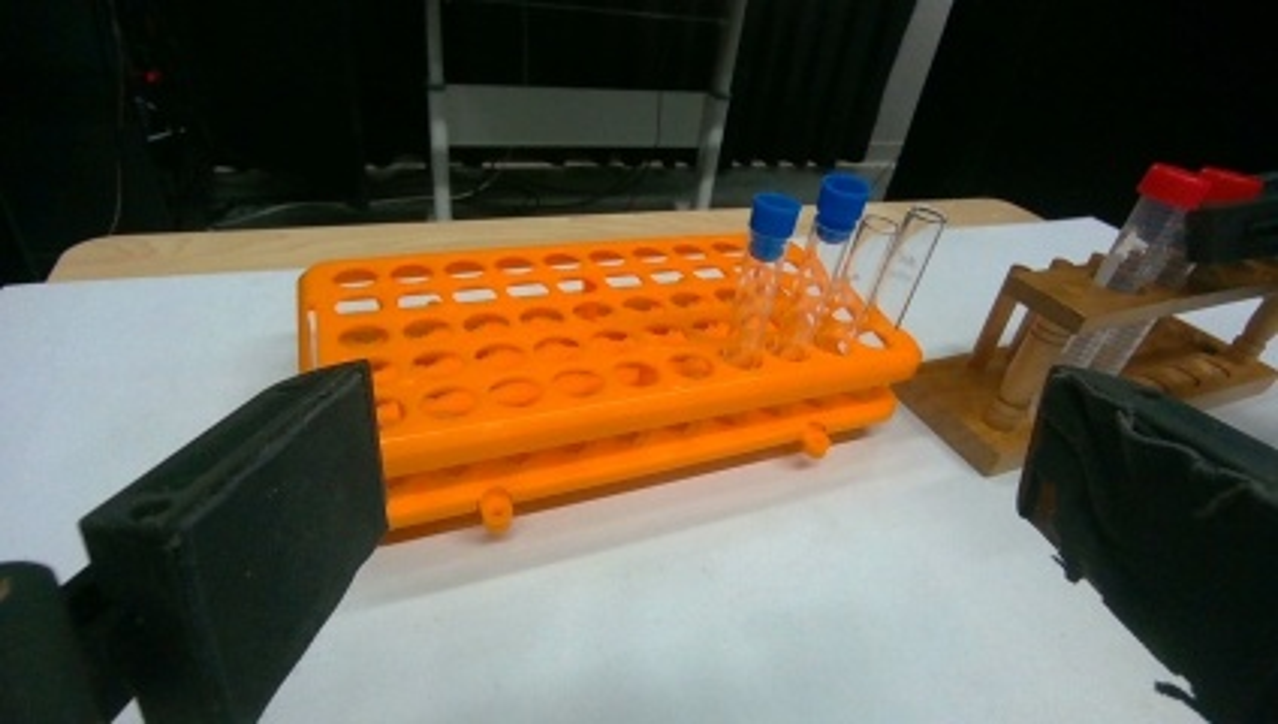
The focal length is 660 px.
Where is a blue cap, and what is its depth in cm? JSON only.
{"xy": [845, 191], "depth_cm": 22.4}
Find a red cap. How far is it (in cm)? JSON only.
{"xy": [1167, 185], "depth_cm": 25.1}
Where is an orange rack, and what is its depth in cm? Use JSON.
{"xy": [556, 387], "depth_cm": 23.2}
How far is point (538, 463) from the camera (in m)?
0.23
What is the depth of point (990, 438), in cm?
29.2
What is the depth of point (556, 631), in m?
0.21
